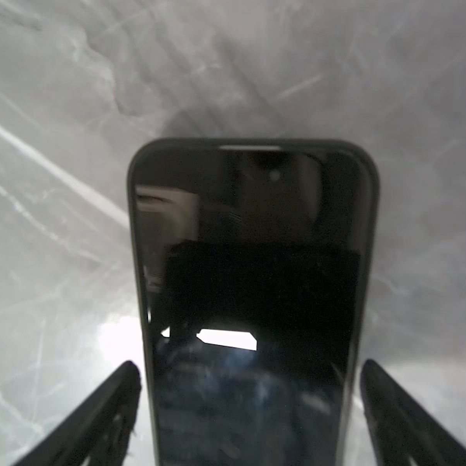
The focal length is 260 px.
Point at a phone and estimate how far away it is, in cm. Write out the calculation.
Location: (253, 217)
Opposite edges: (139, 302), (364, 302)
Span in pixels = 364 − 139 = 225 px
Real span ≈ 7.3 cm
Depth = focal length × real span / span in pixels = 260 × 7.3 / 225 = 8.4 cm
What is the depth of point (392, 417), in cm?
7.3
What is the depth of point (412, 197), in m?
0.08
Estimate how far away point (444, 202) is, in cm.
8.3
